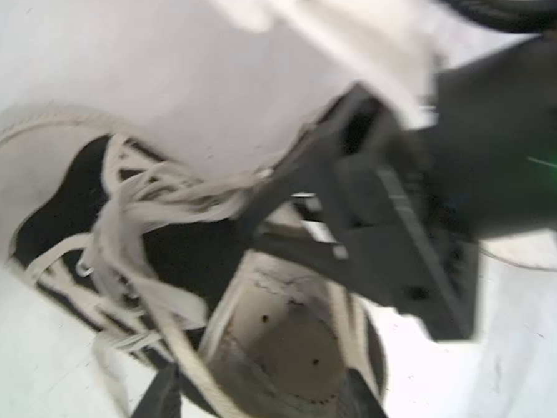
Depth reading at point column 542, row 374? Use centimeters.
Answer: 30.0
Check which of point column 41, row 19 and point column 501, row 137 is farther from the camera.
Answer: point column 41, row 19
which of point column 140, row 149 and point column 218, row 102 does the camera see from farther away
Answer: point column 218, row 102
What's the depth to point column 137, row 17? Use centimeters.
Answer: 24.9
